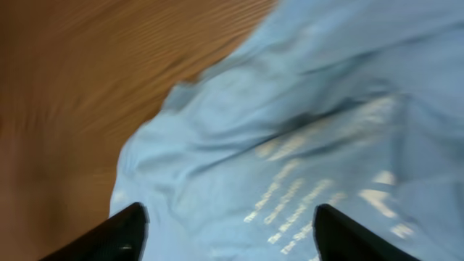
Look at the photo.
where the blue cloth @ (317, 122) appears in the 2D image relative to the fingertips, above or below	Above
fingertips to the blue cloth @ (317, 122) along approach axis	15 centimeters
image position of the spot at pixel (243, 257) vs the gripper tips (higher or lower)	Lower
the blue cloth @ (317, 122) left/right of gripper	Right
